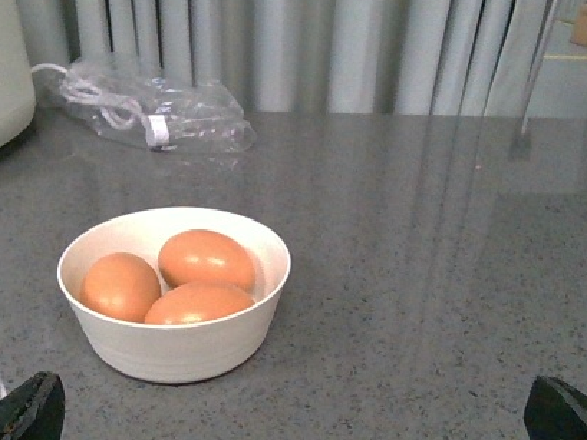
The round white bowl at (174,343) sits 25 cm from the camera.
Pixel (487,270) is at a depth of 40 cm.
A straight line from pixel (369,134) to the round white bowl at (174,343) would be 45 cm long.
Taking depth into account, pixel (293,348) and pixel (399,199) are 23 cm apart.
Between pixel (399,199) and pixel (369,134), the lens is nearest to pixel (399,199).
